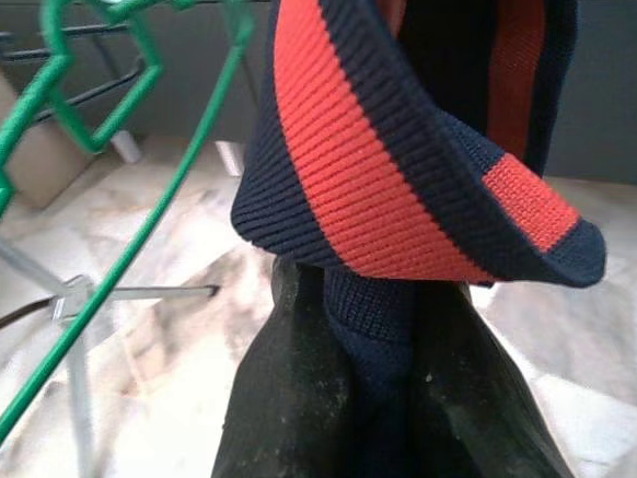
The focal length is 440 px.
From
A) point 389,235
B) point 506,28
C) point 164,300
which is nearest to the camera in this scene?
point 389,235

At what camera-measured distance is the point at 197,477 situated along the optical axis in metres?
0.74

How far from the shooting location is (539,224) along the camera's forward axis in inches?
2.35

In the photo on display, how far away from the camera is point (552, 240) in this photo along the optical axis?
0.194ft

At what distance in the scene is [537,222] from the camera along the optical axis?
0.06 metres

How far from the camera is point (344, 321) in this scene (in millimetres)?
61

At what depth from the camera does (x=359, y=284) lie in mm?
59

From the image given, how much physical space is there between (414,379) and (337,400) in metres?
0.01

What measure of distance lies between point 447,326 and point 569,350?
83.5cm

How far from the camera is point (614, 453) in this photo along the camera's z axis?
0.64 m

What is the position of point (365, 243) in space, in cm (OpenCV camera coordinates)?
(0.6, 0.1, 5.5)

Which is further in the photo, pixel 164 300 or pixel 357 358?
pixel 164 300

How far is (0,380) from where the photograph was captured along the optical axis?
0.93 m

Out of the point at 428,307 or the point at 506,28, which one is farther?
the point at 506,28

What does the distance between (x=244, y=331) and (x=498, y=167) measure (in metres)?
0.89

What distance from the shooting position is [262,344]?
64mm

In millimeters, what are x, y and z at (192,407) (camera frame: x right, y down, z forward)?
(-236, 317, 826)

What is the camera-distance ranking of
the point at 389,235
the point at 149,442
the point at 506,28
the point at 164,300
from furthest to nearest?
the point at 164,300
the point at 149,442
the point at 506,28
the point at 389,235

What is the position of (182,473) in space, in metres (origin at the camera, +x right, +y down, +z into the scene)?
(-0.232, 0.401, 0.750)

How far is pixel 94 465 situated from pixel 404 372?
2.876 feet

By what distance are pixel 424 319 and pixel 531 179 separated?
25 mm

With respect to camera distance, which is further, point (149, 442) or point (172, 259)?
point (172, 259)
